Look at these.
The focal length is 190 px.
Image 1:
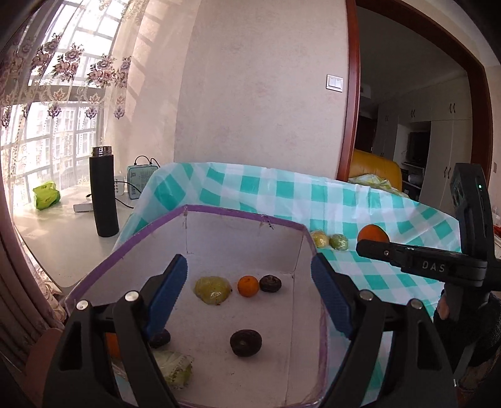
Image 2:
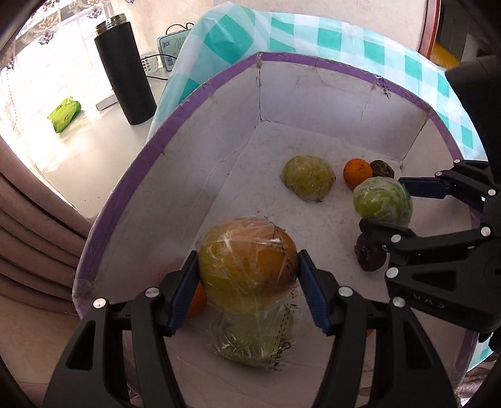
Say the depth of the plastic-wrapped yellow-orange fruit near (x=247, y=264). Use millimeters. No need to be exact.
94
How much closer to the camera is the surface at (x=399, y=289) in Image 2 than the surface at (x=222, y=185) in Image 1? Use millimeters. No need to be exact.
520
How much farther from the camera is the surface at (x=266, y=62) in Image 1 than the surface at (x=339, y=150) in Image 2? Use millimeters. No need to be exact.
571
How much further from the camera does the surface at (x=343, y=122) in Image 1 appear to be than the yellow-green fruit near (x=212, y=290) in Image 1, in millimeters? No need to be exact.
555
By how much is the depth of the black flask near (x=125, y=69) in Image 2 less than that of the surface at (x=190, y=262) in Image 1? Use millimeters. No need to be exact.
181
